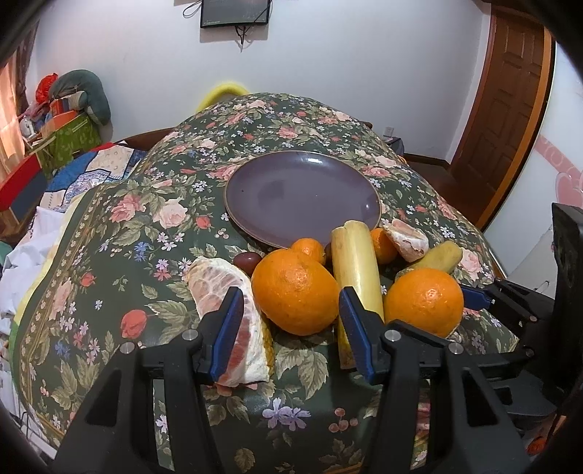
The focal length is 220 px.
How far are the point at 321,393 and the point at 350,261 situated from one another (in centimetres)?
9.8

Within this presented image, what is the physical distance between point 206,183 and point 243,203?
0.254 ft

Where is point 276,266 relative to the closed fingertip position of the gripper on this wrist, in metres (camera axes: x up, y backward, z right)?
(0.016, -0.003, -0.009)

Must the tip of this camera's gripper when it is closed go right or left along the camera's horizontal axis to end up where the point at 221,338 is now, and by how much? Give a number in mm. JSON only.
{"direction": "left", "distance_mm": 27}

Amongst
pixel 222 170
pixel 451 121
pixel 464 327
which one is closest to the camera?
pixel 464 327

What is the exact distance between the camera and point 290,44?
1.028 meters

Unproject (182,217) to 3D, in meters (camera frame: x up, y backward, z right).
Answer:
(0.020, -0.241, -0.128)

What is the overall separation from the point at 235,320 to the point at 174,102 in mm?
1586

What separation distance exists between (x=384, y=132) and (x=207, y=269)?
190.3 centimetres

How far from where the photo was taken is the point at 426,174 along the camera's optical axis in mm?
1771

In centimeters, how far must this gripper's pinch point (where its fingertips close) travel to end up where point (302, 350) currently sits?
5.3

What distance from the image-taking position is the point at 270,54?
3.492ft

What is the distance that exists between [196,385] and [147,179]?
33.4 centimetres

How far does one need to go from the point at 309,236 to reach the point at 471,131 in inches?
90.81

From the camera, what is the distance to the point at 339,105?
1.411 metres

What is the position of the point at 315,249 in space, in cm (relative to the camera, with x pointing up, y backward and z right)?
(-1.2, -18.1, 1.9)

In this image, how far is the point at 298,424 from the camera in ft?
0.333

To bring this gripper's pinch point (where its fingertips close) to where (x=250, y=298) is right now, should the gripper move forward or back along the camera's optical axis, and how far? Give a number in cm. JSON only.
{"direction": "forward", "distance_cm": 2.4}

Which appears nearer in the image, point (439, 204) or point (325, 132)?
point (439, 204)

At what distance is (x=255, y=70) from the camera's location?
3.713 feet

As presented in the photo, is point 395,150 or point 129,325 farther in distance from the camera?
point 395,150

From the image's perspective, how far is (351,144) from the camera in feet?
1.517

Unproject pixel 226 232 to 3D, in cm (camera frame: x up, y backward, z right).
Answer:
(0.3, -23.2, -7.0)

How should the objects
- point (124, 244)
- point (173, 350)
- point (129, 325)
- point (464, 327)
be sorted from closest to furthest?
point (173, 350) < point (129, 325) < point (464, 327) < point (124, 244)

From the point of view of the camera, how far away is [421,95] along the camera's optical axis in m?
1.375

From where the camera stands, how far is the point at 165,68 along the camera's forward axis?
37.35 inches

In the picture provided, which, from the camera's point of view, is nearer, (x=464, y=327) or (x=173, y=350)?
(x=173, y=350)
